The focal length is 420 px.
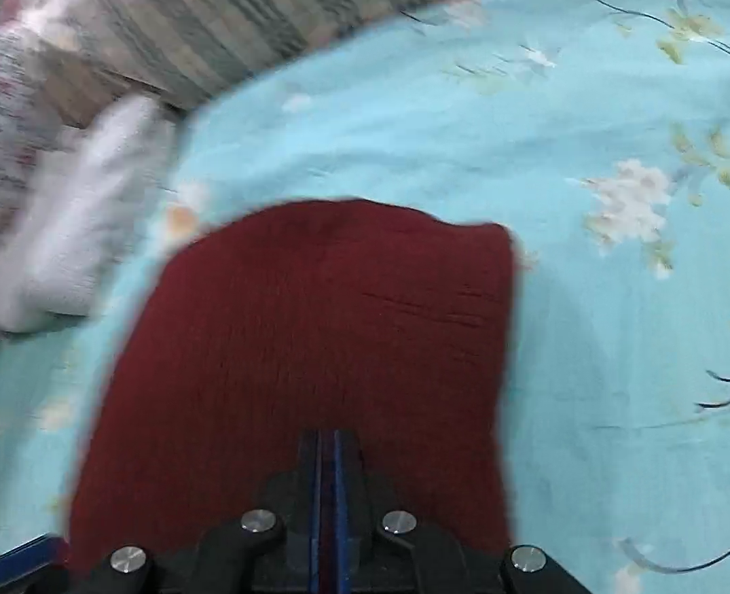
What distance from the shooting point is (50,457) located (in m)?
0.280

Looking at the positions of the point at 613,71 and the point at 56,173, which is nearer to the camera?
the point at 613,71

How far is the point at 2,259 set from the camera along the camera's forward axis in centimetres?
46.1

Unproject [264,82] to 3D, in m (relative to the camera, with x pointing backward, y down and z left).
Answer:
(-0.429, -0.251, 0.110)

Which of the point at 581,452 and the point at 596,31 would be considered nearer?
the point at 581,452

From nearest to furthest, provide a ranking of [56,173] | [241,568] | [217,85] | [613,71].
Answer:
[241,568], [613,71], [217,85], [56,173]

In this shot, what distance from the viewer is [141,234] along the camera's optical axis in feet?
1.424

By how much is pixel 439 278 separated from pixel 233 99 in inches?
16.36

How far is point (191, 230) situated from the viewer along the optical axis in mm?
379

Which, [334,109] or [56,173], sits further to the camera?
[56,173]

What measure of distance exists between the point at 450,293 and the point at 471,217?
0.097 meters

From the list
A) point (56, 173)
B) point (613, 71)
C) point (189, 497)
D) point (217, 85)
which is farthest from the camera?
point (56, 173)

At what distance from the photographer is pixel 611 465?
134 mm

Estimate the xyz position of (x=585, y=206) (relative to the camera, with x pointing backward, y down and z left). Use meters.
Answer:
(-0.209, -0.053, -0.125)

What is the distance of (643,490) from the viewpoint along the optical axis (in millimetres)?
122

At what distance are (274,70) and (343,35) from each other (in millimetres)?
97

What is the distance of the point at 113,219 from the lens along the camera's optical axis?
0.425m

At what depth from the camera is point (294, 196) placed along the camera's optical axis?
1.052 ft

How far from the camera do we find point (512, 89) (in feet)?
0.869

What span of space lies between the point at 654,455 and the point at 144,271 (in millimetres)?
423

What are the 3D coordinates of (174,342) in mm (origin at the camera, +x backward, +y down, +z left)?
(-156, 17, 77)

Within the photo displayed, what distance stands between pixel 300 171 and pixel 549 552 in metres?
0.309

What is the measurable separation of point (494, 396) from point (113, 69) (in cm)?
59.7
